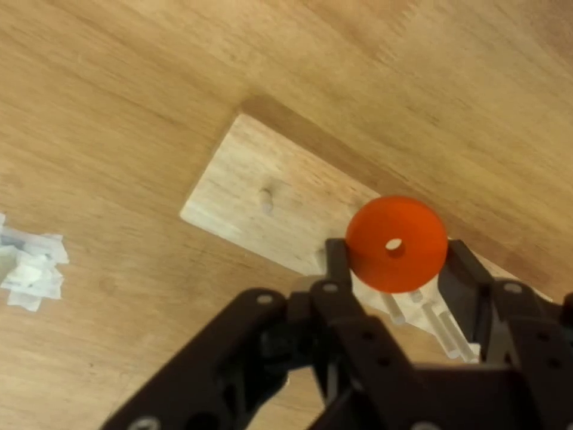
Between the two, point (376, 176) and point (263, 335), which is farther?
point (376, 176)

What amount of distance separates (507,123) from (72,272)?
21.8 cm

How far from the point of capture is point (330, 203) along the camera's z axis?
0.208 meters

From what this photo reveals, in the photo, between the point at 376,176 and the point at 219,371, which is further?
the point at 376,176

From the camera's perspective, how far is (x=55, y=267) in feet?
0.675

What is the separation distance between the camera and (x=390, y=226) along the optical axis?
152mm

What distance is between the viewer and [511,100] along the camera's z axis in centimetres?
20.2

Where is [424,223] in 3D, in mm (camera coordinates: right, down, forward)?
(48, 3, 151)

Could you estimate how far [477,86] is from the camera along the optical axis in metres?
0.196

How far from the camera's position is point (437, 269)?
0.509ft

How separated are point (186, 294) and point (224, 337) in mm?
126

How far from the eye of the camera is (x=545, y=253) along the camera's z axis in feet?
0.816

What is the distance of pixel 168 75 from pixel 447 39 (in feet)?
0.387

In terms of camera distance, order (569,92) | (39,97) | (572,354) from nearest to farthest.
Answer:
1. (572,354)
2. (39,97)
3. (569,92)

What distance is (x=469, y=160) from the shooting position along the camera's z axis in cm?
21.3

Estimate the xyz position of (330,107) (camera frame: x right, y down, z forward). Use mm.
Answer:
(20, -47, 191)

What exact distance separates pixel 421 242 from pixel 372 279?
22mm
